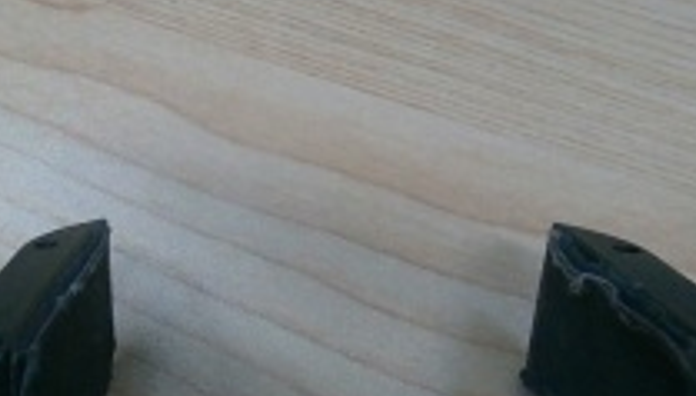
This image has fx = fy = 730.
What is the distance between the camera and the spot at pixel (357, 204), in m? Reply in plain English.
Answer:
In this image, the depth of the spot at pixel (357, 204) is roughly 0.123 metres.
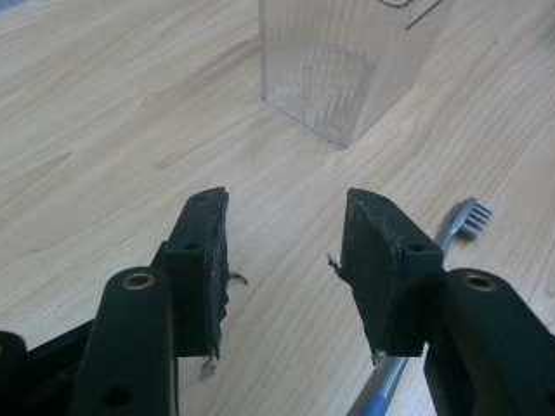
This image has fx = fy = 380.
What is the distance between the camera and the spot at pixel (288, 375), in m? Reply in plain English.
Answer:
In this image, the depth of the spot at pixel (288, 375) is roughly 0.185 metres.
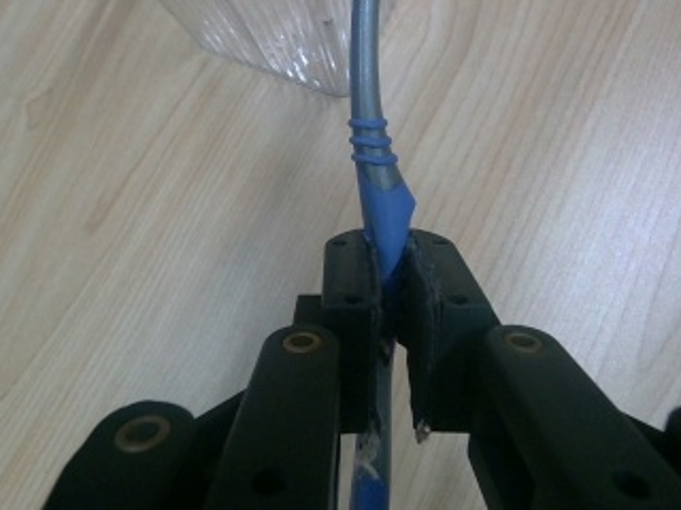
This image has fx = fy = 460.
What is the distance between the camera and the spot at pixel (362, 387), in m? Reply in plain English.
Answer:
In this image, the depth of the spot at pixel (362, 387) is roughly 0.082 metres.
